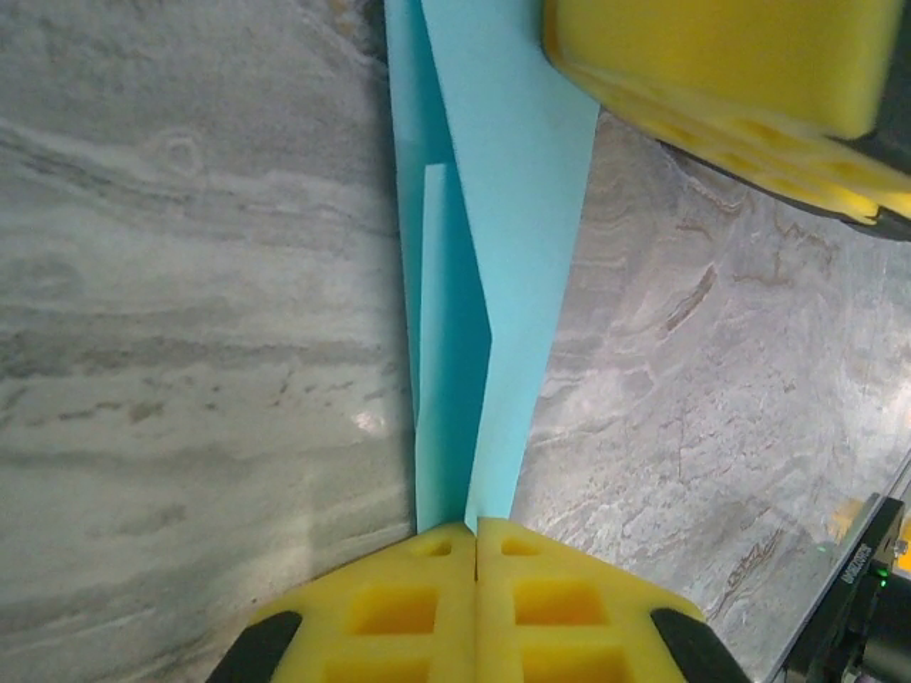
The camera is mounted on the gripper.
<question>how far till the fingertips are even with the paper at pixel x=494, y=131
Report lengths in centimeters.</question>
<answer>about 1.3 cm</answer>
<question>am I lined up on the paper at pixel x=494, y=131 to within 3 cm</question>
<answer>no</answer>
